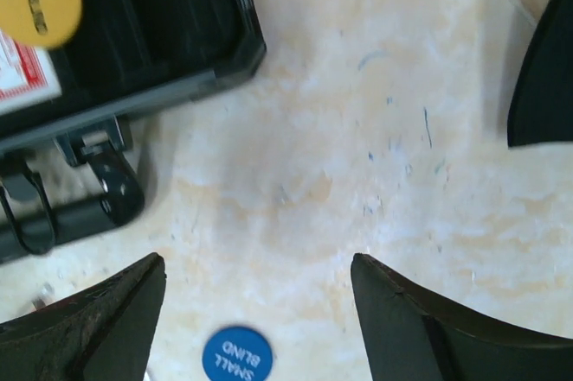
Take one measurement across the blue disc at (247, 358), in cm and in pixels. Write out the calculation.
Physical span ≈ 4.9 cm
Edges: (202, 358), (273, 358)
Apparent span = 273 − 202 = 71 px
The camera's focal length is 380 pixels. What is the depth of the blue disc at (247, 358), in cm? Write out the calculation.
Depth = focal length × physical span ÷ apparent span = 380 × 4.9 ÷ 71 = 26.2 cm
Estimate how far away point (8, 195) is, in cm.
23.7
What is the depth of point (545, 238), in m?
0.24
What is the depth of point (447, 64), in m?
0.23
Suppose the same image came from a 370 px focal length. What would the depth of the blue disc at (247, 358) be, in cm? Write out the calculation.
Depth = focal length × physical span ÷ apparent span = 370 × 4.9 ÷ 71 = 25.5 cm
